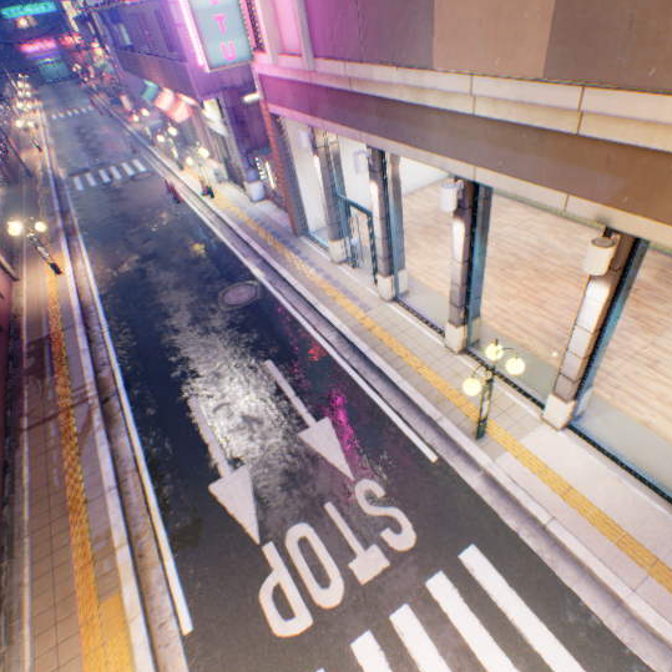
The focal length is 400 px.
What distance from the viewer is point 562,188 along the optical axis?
5.49 m

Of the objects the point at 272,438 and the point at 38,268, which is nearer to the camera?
the point at 272,438

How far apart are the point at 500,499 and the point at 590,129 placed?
234 inches

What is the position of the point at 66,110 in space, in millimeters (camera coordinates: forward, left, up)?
(49430, 30892, 25837)

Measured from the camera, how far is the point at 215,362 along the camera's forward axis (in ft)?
37.0

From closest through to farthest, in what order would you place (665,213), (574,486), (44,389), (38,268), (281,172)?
1. (665,213)
2. (574,486)
3. (44,389)
4. (281,172)
5. (38,268)

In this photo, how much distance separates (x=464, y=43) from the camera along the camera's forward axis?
18.7 feet

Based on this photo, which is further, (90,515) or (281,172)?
(281,172)

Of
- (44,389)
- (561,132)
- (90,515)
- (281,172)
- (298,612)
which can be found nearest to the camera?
(561,132)

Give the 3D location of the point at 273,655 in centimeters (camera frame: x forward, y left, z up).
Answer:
(587, 94, -486)

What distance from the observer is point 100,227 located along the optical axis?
2019cm

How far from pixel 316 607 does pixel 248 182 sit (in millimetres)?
16912

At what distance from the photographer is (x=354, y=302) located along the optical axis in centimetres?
1201

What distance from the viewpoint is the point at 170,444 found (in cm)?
932

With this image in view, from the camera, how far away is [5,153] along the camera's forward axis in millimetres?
29887

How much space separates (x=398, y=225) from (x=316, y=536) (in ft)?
25.1

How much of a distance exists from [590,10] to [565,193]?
6.51ft

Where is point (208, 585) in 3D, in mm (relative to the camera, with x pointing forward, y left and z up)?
(6808, 2183, -4331)

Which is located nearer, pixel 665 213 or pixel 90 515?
pixel 665 213

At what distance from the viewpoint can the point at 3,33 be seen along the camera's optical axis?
225 feet

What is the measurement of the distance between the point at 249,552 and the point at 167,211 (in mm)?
18014

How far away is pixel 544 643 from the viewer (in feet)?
17.6

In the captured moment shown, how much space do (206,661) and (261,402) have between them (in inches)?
202
